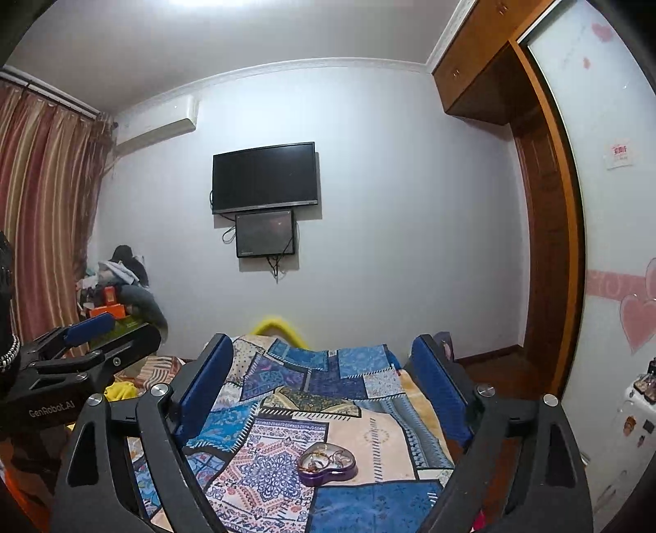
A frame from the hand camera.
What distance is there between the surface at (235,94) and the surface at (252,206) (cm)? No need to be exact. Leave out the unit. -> 102
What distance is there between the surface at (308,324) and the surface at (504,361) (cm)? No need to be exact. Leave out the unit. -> 168
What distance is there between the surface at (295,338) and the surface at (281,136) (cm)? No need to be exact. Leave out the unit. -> 141
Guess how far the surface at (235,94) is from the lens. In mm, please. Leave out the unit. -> 1586
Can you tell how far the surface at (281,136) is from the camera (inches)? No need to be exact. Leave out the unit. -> 63
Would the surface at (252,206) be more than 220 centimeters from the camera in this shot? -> No
